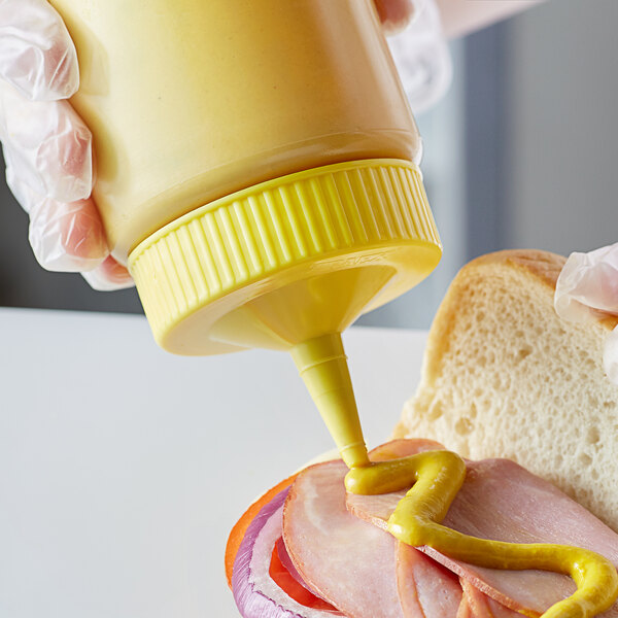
Before I go further, how long is the bottle nozzle at x=333, y=393? (in cm) 3.1 centimetres
Check whether the width of the yellow bottle cap at x=289, y=270 is under 3 centimetres. Return a boolean. false
What's the depth to the bottle nozzle at x=333, y=393? (in cm) 27.3 centimetres
will need to grip the bottle nozzle at x=333, y=393, how wide is it
(in cm) 0.9 centimetres
